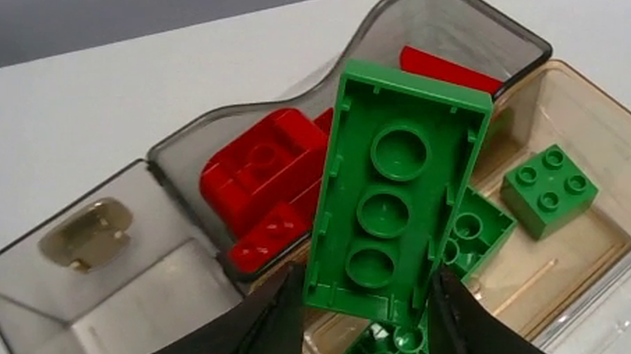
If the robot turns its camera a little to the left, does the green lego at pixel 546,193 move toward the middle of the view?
no
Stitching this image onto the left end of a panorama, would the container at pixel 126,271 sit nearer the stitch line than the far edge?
no
